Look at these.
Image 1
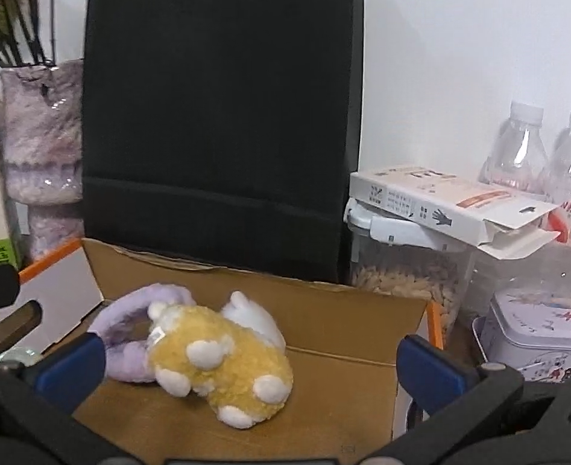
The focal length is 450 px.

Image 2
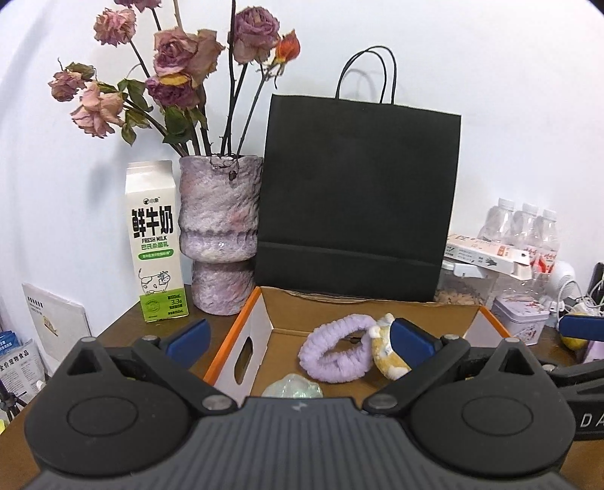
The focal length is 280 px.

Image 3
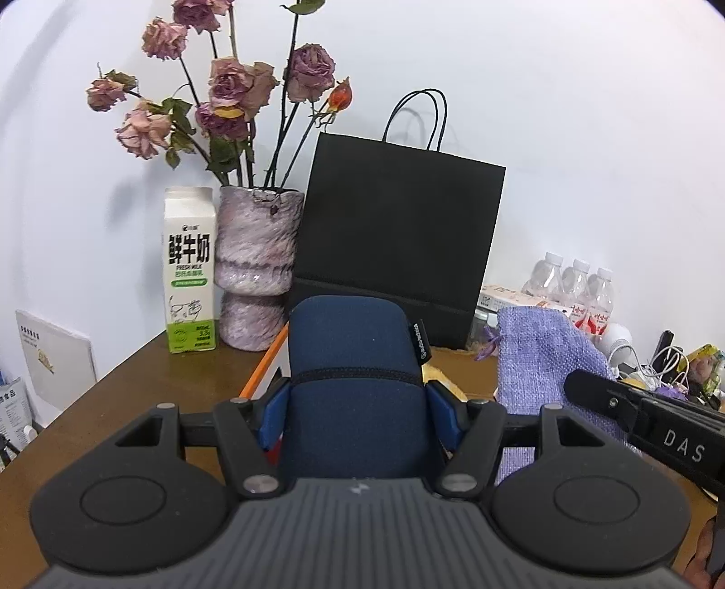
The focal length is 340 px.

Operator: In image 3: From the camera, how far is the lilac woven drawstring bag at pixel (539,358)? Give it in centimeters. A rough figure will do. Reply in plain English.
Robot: It's about 19 cm away.
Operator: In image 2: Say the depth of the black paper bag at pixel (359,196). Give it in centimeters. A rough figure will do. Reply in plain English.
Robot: Roughly 35 cm from the viewpoint.
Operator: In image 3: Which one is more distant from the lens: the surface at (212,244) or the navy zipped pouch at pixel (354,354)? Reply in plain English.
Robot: Probably the surface at (212,244).
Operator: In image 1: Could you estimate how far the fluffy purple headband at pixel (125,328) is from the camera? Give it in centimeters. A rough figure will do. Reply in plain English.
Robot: Roughly 31 cm.
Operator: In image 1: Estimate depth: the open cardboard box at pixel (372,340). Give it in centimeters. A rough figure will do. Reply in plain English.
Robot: Maybe 36 cm.
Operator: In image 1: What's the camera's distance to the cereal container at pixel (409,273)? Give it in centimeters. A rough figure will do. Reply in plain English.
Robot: 36 cm from the camera.
